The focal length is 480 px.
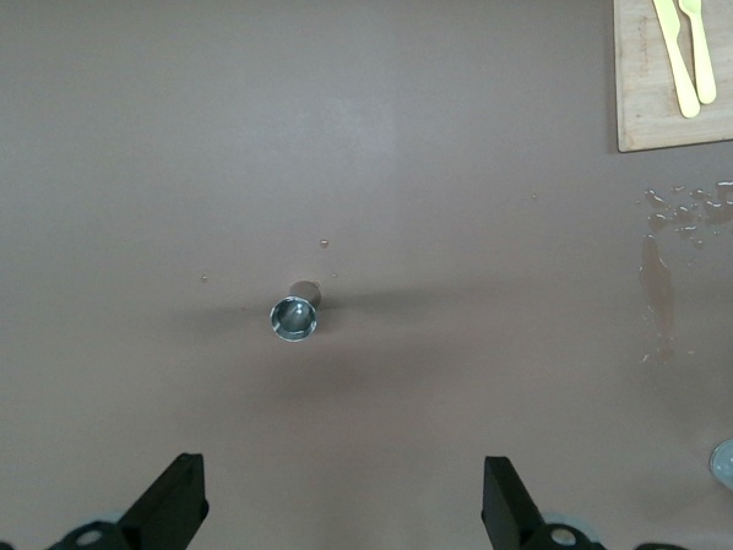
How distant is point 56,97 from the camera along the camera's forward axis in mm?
551

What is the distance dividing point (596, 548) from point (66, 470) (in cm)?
72.3

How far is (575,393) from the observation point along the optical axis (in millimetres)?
647

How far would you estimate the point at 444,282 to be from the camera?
0.611 metres

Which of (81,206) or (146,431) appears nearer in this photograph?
(81,206)

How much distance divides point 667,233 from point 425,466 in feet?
1.478

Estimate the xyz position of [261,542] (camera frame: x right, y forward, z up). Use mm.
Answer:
(-148, 663, -378)

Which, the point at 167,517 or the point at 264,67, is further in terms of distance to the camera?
the point at 264,67

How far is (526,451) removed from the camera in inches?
25.93

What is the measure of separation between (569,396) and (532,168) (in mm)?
315

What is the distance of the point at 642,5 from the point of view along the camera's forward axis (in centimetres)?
54.5

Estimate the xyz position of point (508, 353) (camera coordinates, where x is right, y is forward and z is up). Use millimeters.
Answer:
(190, 632, -106)

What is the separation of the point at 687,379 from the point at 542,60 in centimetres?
47.7

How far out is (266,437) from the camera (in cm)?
63.7

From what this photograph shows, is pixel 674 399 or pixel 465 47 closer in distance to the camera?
pixel 465 47

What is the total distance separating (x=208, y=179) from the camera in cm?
57.5

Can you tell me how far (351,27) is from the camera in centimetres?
55.2
